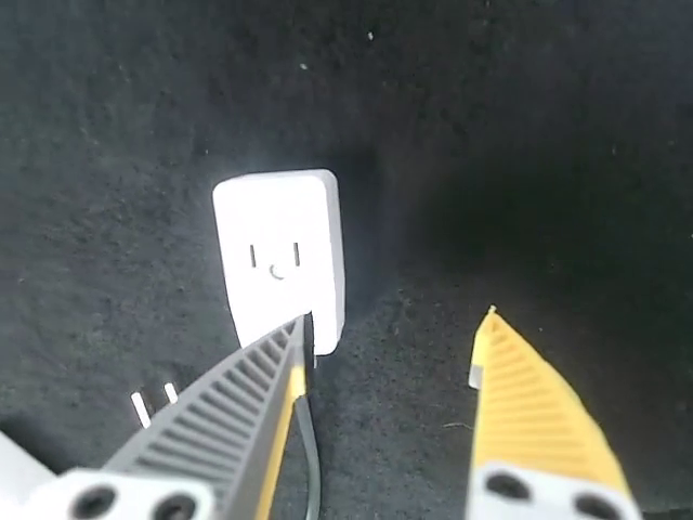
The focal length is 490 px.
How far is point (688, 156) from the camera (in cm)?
12.9
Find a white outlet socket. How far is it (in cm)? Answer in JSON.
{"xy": [277, 219], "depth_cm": 13.0}
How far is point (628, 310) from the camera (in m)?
0.141
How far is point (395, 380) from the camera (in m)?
0.158
